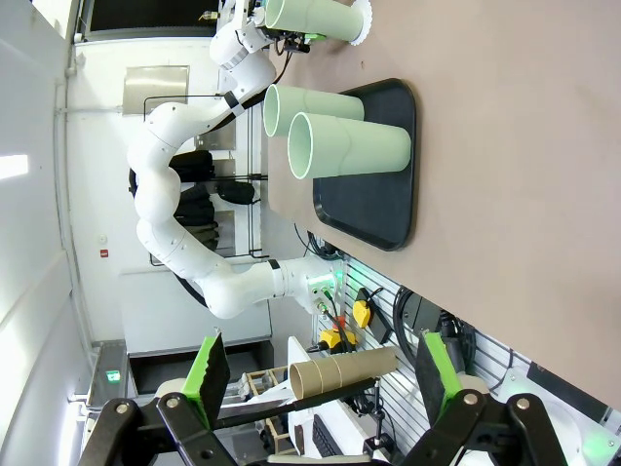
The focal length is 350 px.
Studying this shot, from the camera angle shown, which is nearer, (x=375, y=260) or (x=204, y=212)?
(x=375, y=260)

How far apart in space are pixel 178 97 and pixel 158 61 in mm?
563

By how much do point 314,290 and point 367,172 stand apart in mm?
602

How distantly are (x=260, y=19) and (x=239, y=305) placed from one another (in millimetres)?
724

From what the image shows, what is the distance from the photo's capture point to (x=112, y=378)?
3932 millimetres

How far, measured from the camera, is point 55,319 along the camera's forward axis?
3047 mm

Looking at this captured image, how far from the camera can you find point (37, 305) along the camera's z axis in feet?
8.817

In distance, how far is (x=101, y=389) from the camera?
3.673 meters

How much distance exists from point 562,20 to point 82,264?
500.1cm

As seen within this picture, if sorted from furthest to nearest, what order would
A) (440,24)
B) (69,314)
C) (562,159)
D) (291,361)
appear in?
1. (69,314)
2. (291,361)
3. (440,24)
4. (562,159)

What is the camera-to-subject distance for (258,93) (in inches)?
32.31

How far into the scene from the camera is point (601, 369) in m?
0.225

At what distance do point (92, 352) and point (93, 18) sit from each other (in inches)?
180.66

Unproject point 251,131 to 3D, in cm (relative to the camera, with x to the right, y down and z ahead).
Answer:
(-73.2, -125.8, 417.5)

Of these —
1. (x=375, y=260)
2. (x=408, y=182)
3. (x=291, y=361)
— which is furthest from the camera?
(x=291, y=361)

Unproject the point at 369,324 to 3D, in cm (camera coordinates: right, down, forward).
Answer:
(15.3, 23.4, 87.6)

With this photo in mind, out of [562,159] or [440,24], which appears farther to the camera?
[440,24]

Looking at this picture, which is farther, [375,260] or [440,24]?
[375,260]

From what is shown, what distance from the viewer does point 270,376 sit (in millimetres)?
3475

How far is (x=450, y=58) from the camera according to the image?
381 millimetres

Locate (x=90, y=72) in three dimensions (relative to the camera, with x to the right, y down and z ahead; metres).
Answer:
(-2.801, -2.062, 3.534)

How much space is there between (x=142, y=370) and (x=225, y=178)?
3.384m

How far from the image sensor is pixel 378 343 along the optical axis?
85.9 cm
